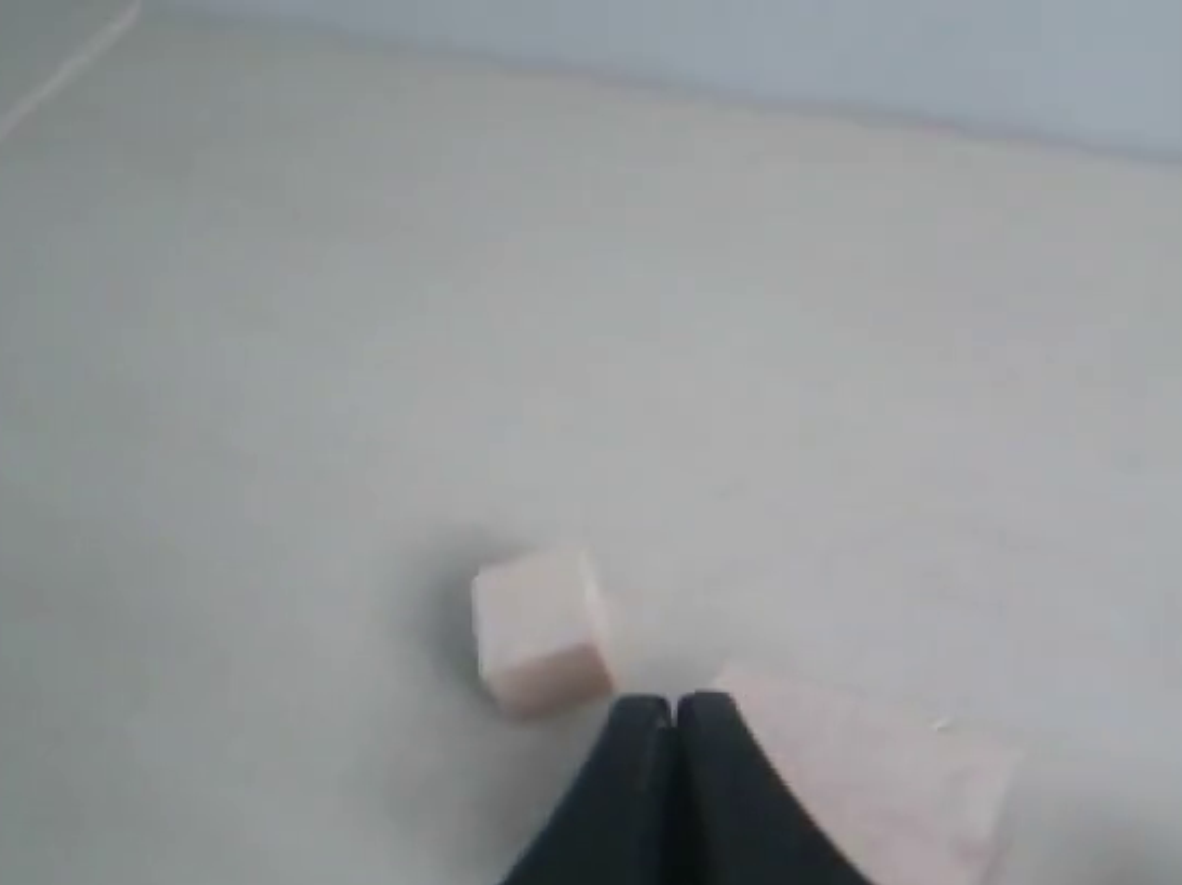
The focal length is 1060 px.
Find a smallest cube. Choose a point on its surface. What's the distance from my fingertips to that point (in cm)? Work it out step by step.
Where the fingertips would meet: pixel (671, 778), depth ≈ 12.0 cm
Smallest cube: pixel (542, 628), depth ≈ 36.0 cm
Ahead = object depth - fingertip depth = 36.0 - 12.0 = 24.0 cm
Right of the fingertips ≈ -4.0 cm
Down from the fingertips ≈ 1.7 cm
Total distance = √(ahead² + right² + down²) = √(24.0² + (-4.0)² + 1.7²) = 24.4 cm
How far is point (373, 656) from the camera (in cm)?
41.7
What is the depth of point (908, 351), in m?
0.443
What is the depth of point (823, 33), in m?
0.506
